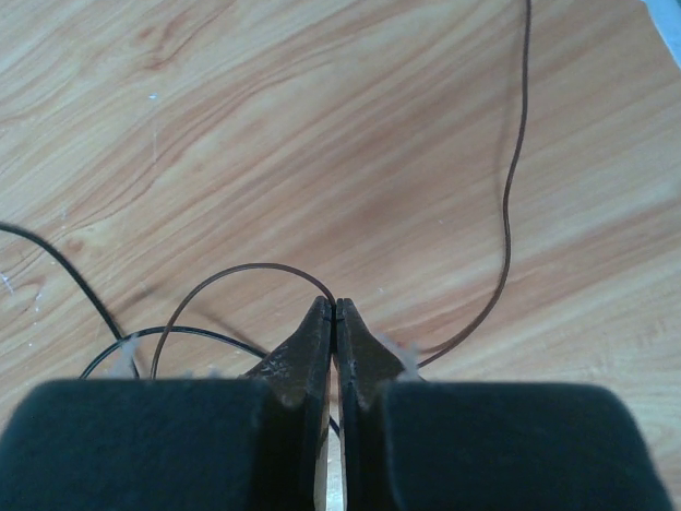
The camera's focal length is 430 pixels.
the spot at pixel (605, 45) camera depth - 158 millimeters
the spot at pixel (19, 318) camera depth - 218 millimeters
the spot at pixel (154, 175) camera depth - 197 millimeters
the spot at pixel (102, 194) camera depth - 203 millimeters
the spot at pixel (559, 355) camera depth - 171 millimeters
